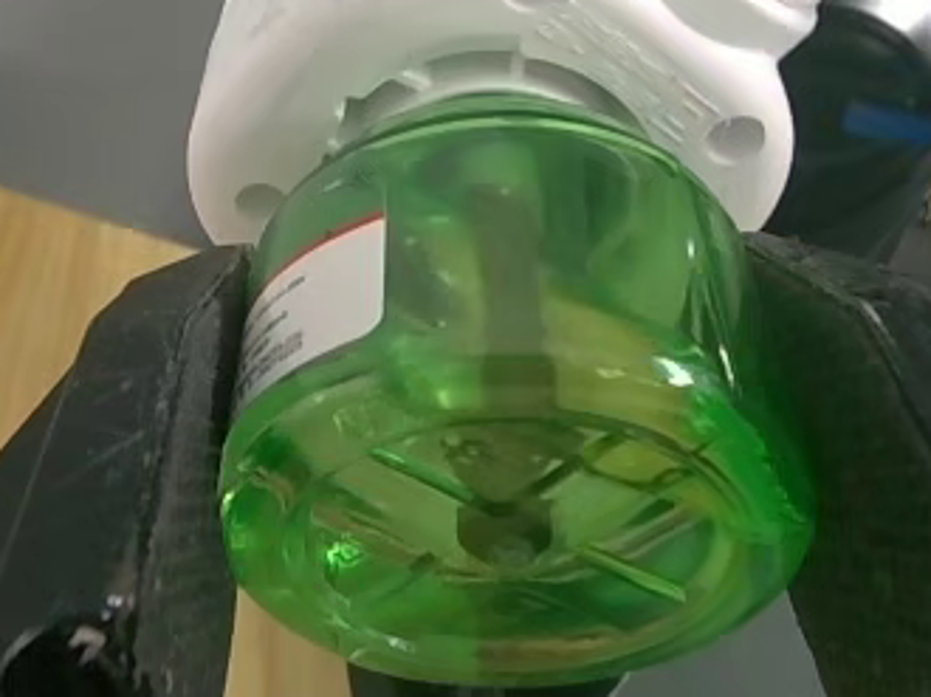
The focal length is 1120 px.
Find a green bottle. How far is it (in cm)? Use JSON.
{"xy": [512, 467], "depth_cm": 7.4}
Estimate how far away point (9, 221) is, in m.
0.503
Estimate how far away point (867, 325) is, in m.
0.072
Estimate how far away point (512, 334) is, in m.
0.071
